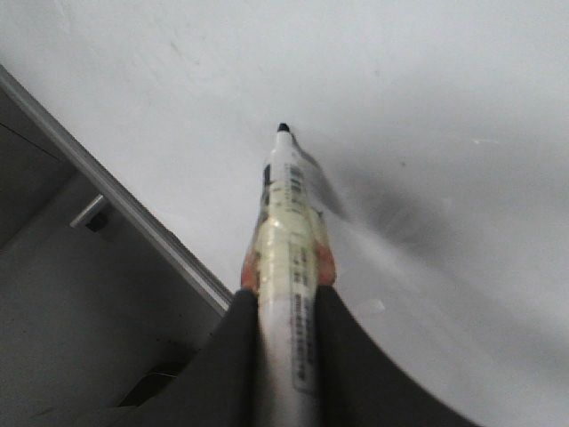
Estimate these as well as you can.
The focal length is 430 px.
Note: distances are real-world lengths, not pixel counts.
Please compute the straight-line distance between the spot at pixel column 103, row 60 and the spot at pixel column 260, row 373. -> 184mm
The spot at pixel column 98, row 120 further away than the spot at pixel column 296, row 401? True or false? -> true
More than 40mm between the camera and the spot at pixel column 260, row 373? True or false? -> true
